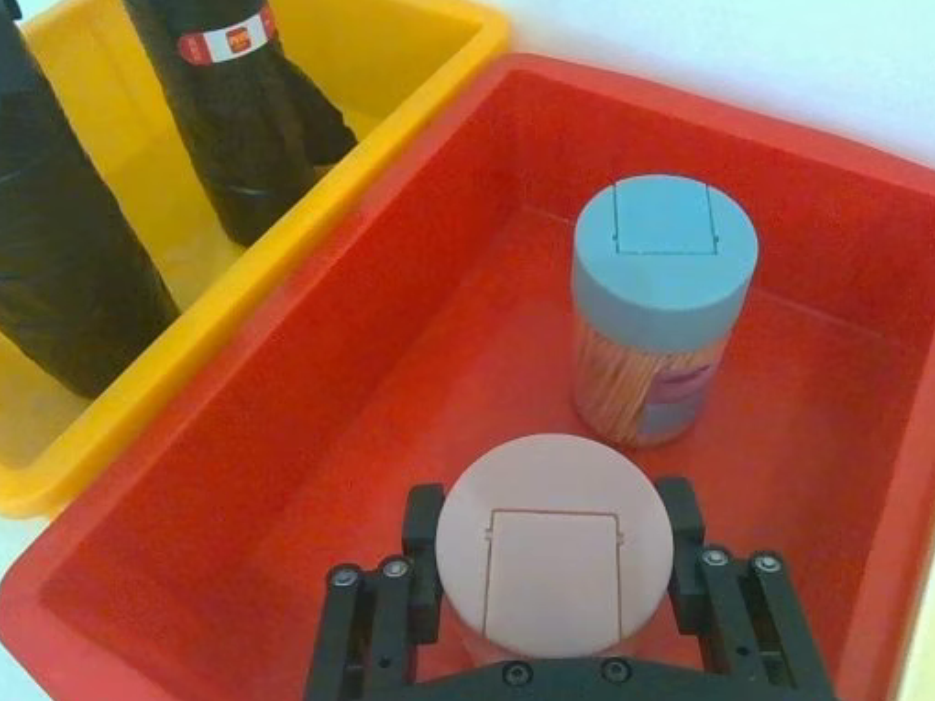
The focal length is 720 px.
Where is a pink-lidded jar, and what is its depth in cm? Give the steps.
Pixel: (554, 567)
Endpoints: (435, 545), (673, 545)
Apparent size = 673 - 435 = 238 px
True size ≈ 4.9 cm
Depth = focal length · true size / apparent size = 720 · 4.9 / 238 = 14.8 cm
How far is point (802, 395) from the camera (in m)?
0.259
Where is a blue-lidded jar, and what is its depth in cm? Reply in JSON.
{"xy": [666, 301], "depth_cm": 18.1}
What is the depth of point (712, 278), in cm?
18.4
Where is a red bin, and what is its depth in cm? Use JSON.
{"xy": [886, 487], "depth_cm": 16.7}
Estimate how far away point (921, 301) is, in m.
0.237
